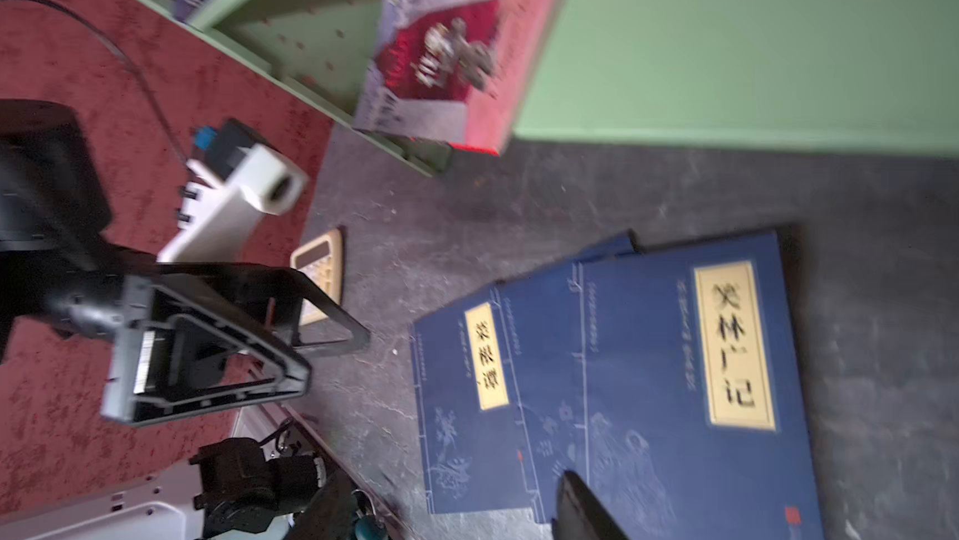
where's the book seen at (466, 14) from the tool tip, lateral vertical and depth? 12 millimeters right / 131 millimeters up / 271 millimeters forward.
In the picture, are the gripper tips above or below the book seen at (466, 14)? Below.
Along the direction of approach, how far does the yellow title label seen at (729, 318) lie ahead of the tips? 140 millimeters.
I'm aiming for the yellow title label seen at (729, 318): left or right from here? Right.
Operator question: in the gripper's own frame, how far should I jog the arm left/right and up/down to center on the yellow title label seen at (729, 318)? 175 millimeters right / 34 millimeters down.
